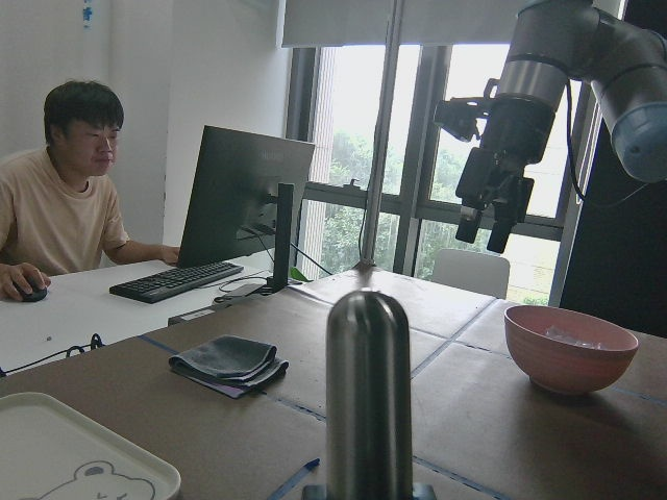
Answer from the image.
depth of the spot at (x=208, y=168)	105.7 centimeters
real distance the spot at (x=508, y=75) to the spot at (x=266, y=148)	79.3 centimeters
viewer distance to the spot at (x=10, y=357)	88.7 centimeters
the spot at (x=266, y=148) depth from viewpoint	124.4 centimeters
